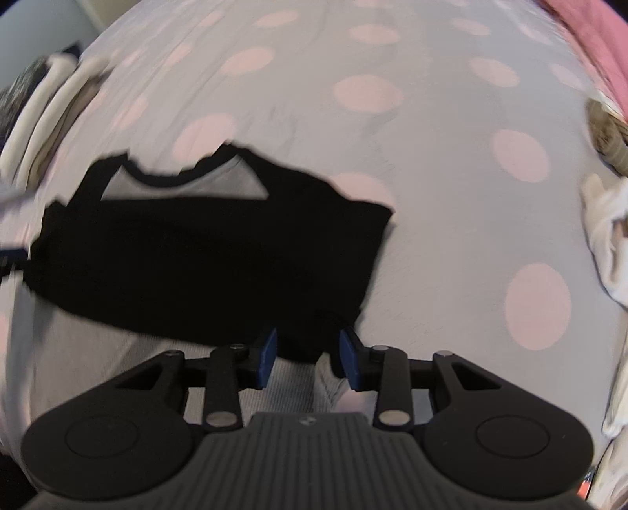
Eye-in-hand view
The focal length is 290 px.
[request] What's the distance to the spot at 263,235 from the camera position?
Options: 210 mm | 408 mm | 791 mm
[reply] 210 mm
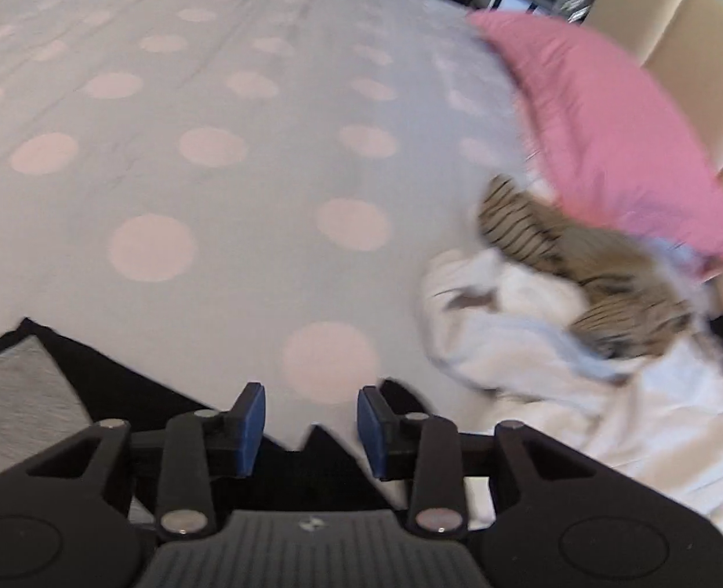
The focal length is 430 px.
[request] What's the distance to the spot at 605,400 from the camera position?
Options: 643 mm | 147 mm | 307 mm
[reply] 307 mm
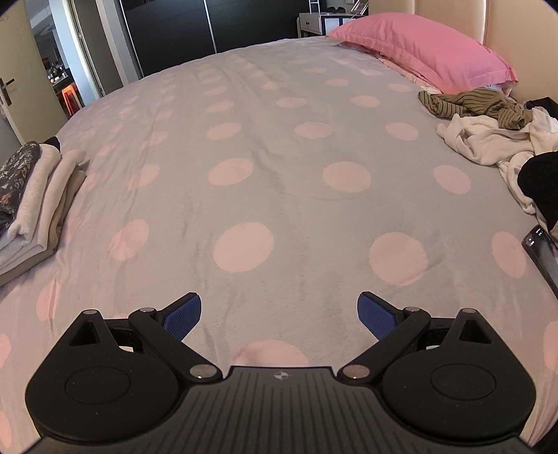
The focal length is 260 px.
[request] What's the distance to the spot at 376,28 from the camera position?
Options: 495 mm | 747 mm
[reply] 747 mm
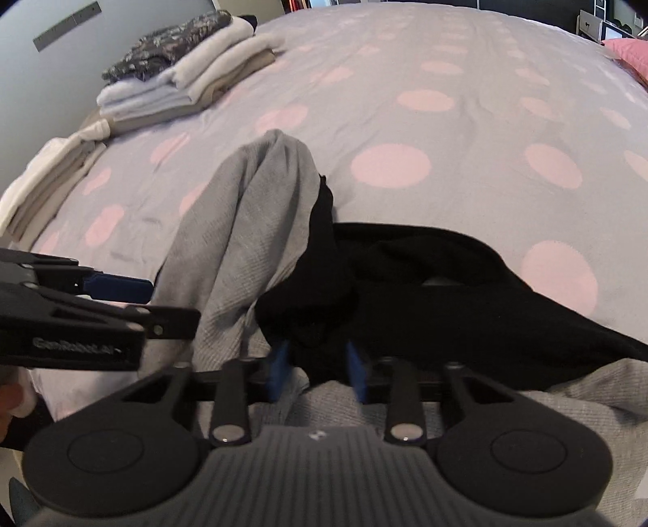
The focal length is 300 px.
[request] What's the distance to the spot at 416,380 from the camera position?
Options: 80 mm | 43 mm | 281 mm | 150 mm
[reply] 80 mm
